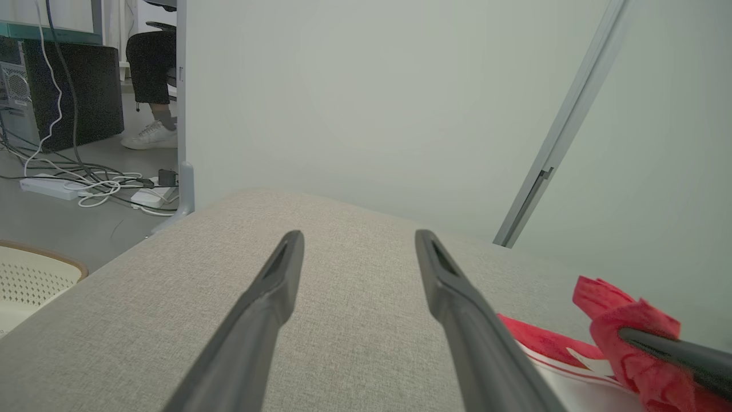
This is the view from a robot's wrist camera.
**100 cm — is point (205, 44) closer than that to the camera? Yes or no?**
yes

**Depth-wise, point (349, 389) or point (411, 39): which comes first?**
point (349, 389)

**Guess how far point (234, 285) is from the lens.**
27.6 cm

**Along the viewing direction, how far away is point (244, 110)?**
75.2 cm

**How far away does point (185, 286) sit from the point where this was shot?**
26.3 cm

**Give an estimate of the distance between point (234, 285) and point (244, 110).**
62.9 cm

